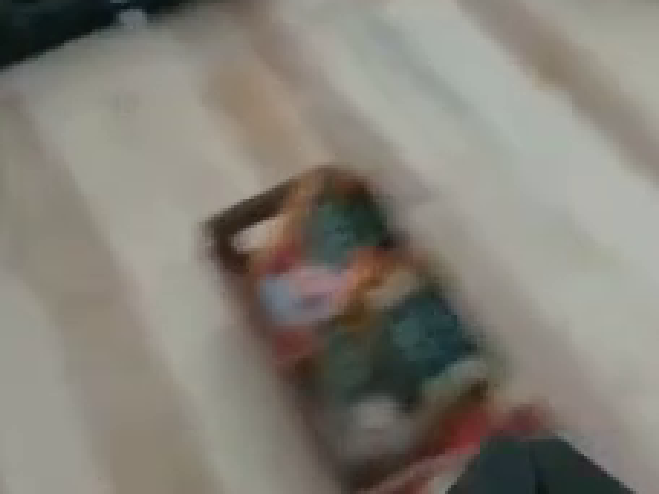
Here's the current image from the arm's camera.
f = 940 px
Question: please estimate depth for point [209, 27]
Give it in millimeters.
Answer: About 668 millimeters.

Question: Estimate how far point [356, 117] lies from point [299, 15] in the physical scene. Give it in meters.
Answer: About 0.122 meters.

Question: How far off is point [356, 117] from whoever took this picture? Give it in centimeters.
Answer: About 57.1 centimeters.

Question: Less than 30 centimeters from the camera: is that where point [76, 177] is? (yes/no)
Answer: No.

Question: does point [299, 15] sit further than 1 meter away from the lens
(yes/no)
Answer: No.

